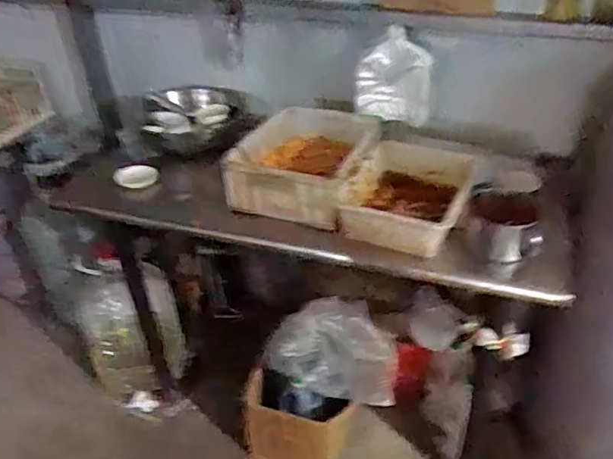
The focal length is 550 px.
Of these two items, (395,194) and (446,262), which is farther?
(395,194)

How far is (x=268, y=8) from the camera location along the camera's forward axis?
130.4 cm

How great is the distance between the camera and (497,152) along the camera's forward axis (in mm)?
1259

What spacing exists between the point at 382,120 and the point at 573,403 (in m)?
0.797

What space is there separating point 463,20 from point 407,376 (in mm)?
865

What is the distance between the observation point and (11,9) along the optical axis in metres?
1.538

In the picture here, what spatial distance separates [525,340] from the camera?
3.400ft

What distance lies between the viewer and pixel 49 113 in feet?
5.681

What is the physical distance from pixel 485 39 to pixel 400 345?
753 mm

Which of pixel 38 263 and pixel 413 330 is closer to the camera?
pixel 413 330

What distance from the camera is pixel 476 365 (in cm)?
135.0

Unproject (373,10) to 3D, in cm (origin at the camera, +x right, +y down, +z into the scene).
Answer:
(15.8, -51.3, 128.0)

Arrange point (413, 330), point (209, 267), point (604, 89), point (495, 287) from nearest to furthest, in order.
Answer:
point (495, 287), point (604, 89), point (413, 330), point (209, 267)

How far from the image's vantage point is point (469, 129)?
1304mm

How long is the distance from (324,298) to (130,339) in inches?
24.52

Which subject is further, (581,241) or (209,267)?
(209,267)

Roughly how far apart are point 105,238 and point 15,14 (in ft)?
2.238

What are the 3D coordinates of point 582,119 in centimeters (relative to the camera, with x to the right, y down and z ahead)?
(61.2, -24.5, 119.5)

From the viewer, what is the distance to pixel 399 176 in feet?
4.015

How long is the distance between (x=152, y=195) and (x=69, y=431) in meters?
0.773

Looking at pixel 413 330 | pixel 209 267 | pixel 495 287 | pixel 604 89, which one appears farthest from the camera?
pixel 209 267

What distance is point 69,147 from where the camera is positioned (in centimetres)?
168.8

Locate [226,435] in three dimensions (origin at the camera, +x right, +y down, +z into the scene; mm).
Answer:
(-214, 553, 1481)
